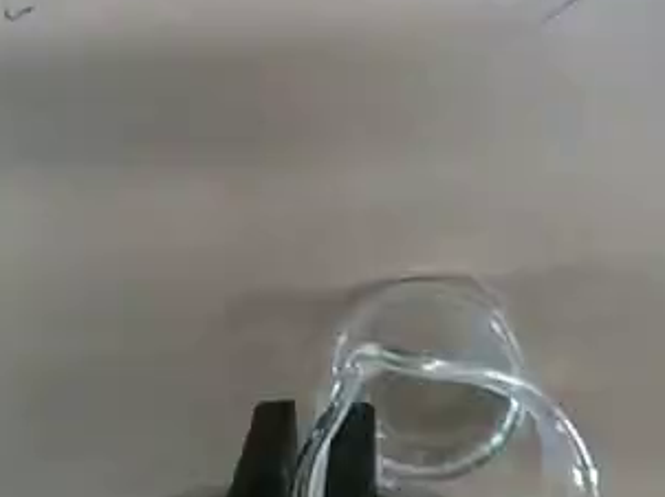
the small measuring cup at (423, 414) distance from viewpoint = 20 cm
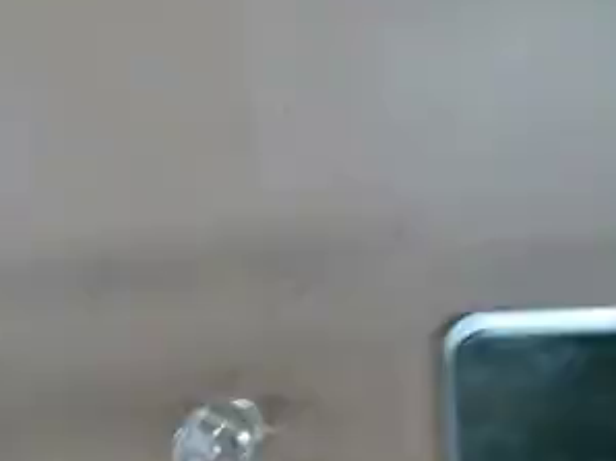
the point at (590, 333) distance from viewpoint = 45 cm
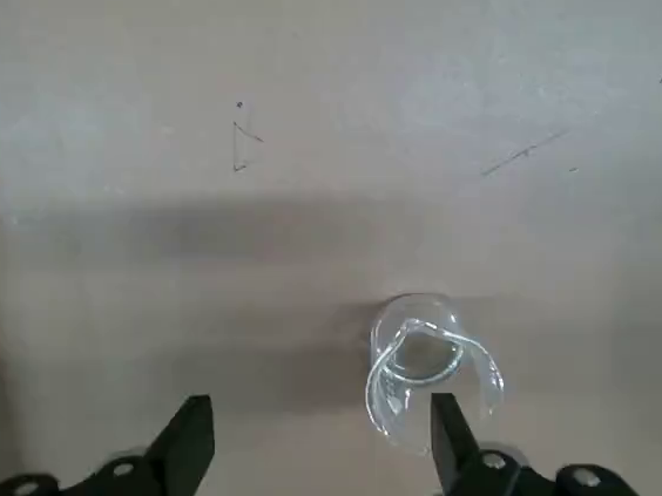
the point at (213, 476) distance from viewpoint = 25 cm
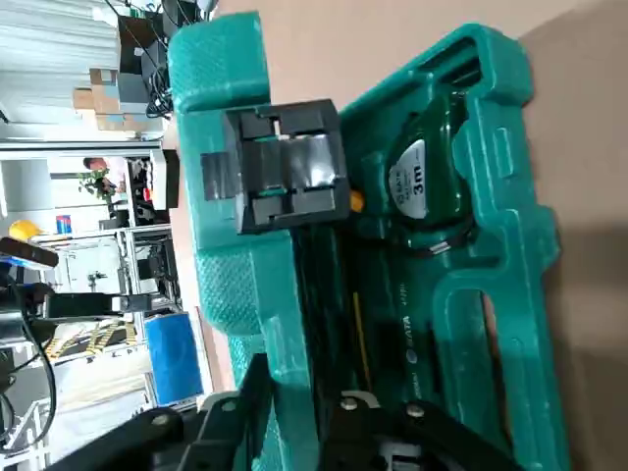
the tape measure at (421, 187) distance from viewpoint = 21 cm
